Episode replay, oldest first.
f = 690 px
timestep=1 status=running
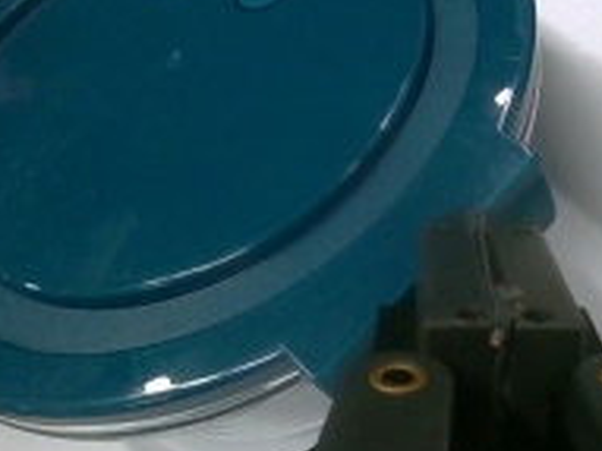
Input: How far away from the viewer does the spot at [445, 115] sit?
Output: 11.2 centimeters.
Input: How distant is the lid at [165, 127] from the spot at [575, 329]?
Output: 9.2 centimeters.
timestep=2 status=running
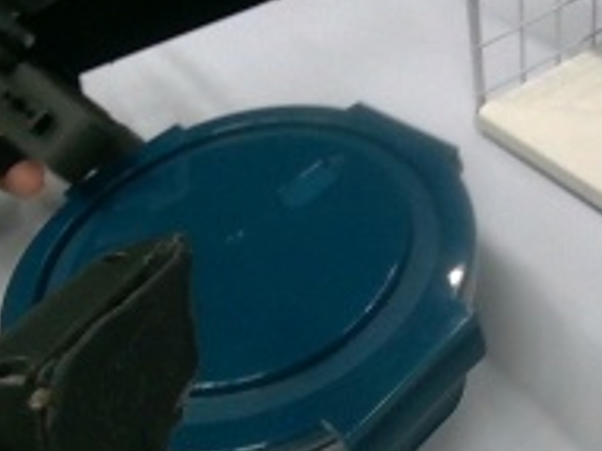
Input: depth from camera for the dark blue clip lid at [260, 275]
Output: 20.3 centimeters.
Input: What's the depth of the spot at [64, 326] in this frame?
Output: 7.3 centimeters.
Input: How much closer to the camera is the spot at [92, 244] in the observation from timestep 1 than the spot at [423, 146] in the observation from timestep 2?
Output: 10.5 centimeters.
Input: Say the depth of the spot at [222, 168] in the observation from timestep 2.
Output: 24.3 centimeters.
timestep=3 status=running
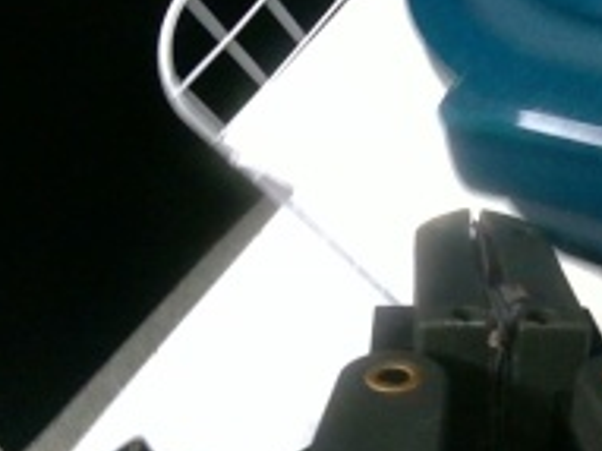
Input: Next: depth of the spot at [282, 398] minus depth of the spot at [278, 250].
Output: -9.3 centimeters.
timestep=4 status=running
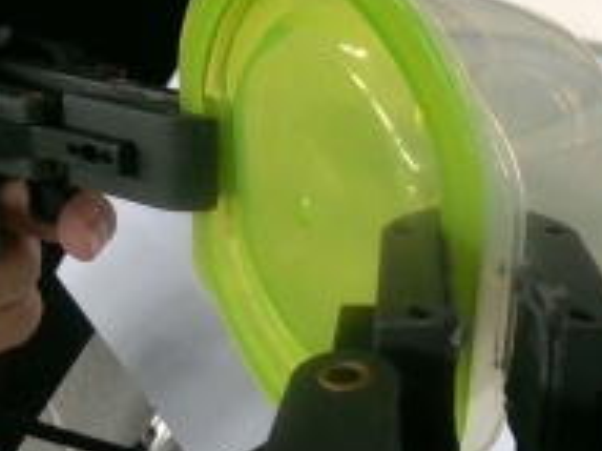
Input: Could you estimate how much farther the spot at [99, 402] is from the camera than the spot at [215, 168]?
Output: 150.3 centimeters.
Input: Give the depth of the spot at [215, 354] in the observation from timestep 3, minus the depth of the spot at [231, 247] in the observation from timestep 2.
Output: 31.0 centimeters.
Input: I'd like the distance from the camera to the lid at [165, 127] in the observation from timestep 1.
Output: 13.7 centimeters.
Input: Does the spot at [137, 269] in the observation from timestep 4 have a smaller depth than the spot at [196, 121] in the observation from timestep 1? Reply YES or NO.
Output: NO.
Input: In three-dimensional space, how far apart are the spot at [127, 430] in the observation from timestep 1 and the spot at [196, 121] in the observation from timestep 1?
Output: 5.8 centimeters.
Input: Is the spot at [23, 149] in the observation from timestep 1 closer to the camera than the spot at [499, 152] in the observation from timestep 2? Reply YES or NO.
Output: YES.
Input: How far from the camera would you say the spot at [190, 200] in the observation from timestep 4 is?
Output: 17.6 centimeters.
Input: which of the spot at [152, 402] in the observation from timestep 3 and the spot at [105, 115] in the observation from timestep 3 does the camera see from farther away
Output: The spot at [105, 115] in the observation from timestep 3.
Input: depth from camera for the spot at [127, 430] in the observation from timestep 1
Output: 10.4 centimeters.
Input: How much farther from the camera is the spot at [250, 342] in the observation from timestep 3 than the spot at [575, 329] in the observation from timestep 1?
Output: 44.0 centimeters.
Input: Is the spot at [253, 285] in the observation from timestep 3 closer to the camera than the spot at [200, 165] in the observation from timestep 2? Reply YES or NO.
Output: NO.
